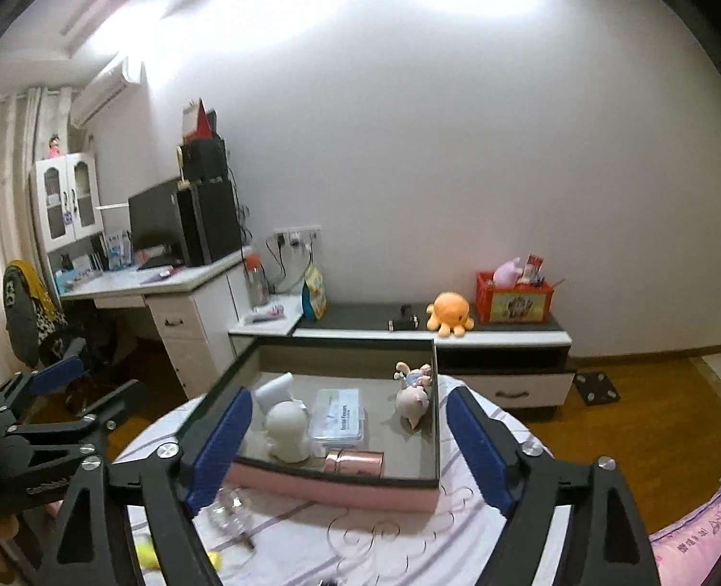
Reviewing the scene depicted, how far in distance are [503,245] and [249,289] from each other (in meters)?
1.221

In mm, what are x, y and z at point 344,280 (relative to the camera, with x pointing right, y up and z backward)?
(-75, 61, -1430)

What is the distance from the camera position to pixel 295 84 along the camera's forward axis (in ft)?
3.664

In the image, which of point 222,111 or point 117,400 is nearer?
point 117,400

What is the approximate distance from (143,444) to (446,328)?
1021mm

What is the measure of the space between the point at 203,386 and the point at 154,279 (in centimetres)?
53.9

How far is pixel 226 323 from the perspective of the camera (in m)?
1.195

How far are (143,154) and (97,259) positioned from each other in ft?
3.247

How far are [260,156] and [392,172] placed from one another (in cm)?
63.9

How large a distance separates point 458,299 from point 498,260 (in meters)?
0.360

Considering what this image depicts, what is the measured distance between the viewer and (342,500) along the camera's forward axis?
0.723 feet

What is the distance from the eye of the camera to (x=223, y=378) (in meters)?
0.353

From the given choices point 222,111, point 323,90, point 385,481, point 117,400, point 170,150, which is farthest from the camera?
point 170,150

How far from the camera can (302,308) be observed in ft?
4.393

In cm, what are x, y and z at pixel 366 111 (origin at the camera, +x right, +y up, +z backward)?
(3.5, 80.1, -112.7)

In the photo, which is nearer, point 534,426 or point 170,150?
point 534,426

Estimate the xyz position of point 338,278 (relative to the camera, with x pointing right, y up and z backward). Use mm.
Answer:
(-105, 69, -1433)

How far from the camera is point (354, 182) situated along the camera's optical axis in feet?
4.122

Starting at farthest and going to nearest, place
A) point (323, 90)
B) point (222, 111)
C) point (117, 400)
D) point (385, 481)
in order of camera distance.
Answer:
1. point (222, 111)
2. point (323, 90)
3. point (385, 481)
4. point (117, 400)

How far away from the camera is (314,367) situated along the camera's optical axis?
435mm

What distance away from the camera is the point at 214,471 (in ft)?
0.230

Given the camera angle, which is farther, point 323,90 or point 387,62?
point 323,90

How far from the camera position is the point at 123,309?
6.232ft
